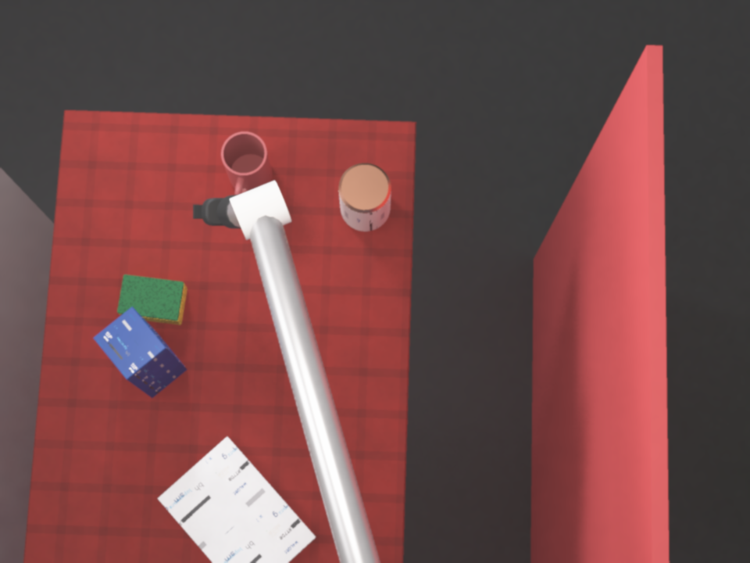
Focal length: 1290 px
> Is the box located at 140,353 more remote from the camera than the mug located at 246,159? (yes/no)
no
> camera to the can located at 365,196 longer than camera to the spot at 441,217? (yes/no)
no
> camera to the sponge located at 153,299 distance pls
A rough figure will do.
6 feet
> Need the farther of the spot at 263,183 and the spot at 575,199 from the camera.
the spot at 575,199
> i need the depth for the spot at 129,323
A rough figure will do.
6 feet
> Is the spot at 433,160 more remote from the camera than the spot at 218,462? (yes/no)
yes
